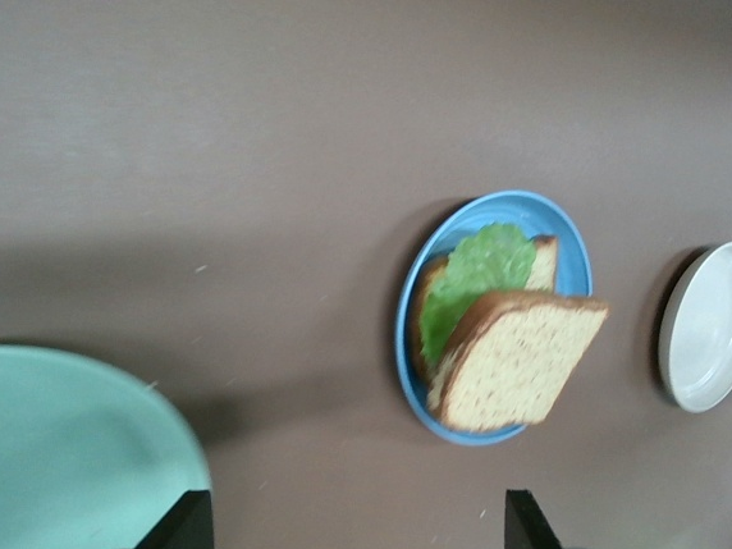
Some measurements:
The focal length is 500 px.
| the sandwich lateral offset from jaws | 96 millimeters right |
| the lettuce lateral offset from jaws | 69 millimeters right |
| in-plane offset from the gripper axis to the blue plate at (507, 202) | 99 millimeters right / 127 millimeters up |
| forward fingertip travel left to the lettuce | 196 millimeters |
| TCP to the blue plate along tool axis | 231 millimeters |
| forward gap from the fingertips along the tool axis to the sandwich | 184 millimeters |
